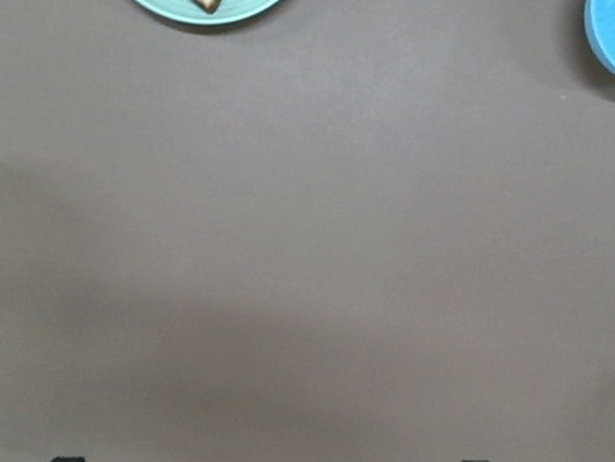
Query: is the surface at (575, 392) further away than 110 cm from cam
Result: No.
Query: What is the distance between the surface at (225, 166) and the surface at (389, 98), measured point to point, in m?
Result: 0.160 m.
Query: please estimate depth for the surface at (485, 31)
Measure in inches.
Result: 22.1 in.
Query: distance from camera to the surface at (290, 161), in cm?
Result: 56.8 cm.
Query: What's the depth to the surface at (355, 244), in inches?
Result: 22.7 in.
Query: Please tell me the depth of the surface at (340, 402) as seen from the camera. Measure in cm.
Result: 59.0 cm.
